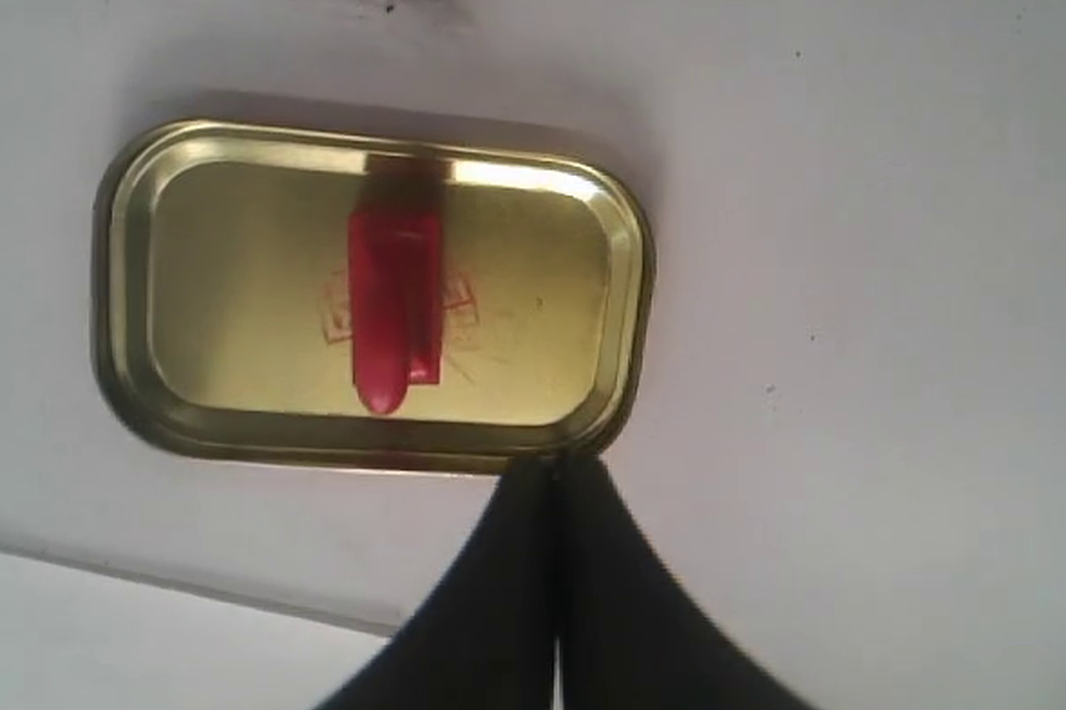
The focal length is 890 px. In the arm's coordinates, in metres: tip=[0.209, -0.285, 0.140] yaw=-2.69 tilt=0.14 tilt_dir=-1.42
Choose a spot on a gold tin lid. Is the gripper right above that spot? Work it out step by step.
Gold tin lid: at (225, 288)
Spot straight below the gripper: (529, 309)
Gap right in the image: about -0.077 m
Gap up in the image: about 0.007 m
Image right, in the arm's axes = (cos(yaw), sin(yaw)) = (cos(-2.69), sin(-2.69)) = (-0.900, -0.436)
Image up, in the arm's axes = (-sin(yaw), cos(yaw)) = (0.436, -0.900)
Move = gap right * image right + gap up * image up = -0.077 * (-0.900, -0.436) + 0.007 * (0.436, -0.900) = (0.072, 0.027) m
Target = tip + move = (0.209, -0.285) + (0.072, 0.027) = (0.281, -0.258) m
Distance to move = sqrt(0.072^2 + 0.027^2) = 0.077 m
Lined up (within 0.02 m)? 0.077 >= 0.02, so no
